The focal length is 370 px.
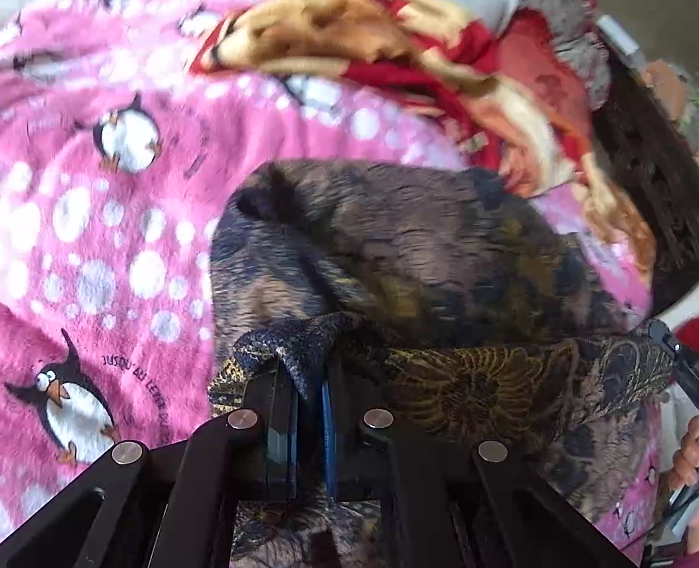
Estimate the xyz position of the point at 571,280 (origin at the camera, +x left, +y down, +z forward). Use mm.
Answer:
(-193, 0, 280)

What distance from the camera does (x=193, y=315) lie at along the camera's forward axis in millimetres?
154

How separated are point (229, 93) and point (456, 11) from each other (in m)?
0.198

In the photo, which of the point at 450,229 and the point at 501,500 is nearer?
the point at 501,500

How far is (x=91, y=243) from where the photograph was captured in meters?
0.130

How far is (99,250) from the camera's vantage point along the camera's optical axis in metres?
0.131

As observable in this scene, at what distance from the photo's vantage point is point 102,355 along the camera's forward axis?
13.0cm

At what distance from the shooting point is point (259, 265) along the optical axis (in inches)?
4.96

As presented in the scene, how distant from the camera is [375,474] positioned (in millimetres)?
69

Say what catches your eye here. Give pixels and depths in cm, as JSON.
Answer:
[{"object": "pink penguin blanket", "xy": [27, 226], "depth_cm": 11.5}]

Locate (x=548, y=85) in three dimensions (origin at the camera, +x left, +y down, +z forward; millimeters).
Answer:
(-475, -439, 678)

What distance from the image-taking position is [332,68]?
0.201m

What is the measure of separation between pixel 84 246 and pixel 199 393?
8.3cm

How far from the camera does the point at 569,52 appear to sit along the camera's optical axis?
74.2cm

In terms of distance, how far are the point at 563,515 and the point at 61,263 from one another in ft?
0.610

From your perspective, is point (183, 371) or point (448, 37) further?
point (448, 37)

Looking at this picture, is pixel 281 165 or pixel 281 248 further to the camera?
pixel 281 165

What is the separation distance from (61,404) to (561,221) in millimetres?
429
